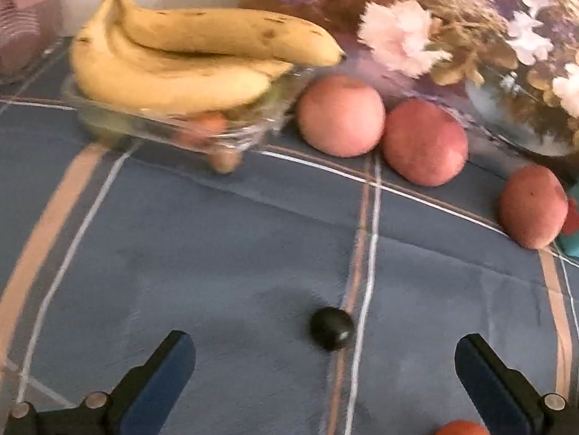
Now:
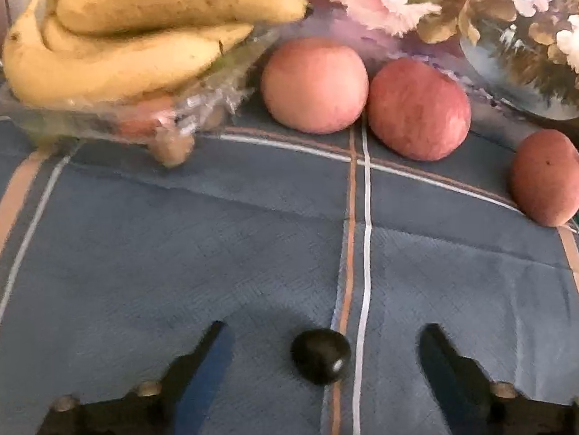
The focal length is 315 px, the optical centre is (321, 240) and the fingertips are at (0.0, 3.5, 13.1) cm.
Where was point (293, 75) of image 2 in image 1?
[325, 107]
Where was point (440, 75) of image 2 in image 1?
[444, 116]
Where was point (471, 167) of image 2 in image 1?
[465, 193]
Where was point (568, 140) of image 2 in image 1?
[552, 175]
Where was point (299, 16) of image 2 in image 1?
[335, 62]
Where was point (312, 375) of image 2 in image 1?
[324, 342]
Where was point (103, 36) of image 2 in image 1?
[166, 52]
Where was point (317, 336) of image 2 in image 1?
[330, 311]
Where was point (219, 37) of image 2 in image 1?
[268, 71]
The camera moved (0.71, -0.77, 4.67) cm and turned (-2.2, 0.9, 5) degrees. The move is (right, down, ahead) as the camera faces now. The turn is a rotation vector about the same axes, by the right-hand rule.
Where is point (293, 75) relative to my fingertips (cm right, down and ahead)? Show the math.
Match in image 1: (325, 107)
Lens distortion: too large to triangulate
Depth by eye: about 17.1 cm
Right of the camera: about -1.7 cm
Down from the camera: about -10.0 cm
Offset = (right, down, depth) - fingertips = (-1.7, -10.0, 17.1) - (0.0, 3.5, 13.1) = (-1.7, -13.5, 4.0) cm
Between the fingers? no
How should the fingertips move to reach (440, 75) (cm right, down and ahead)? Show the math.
Match in image 1: (444, 116)
Lens distortion: too large to triangulate
Depth by eye: about 18.9 cm
Right of the camera: about 8.4 cm
Down from the camera: about -11.6 cm
Offset = (right, down, depth) - fingertips = (8.4, -11.6, 18.9) - (0.0, 3.5, 13.1) = (8.4, -15.1, 5.8) cm
Between the fingers? no
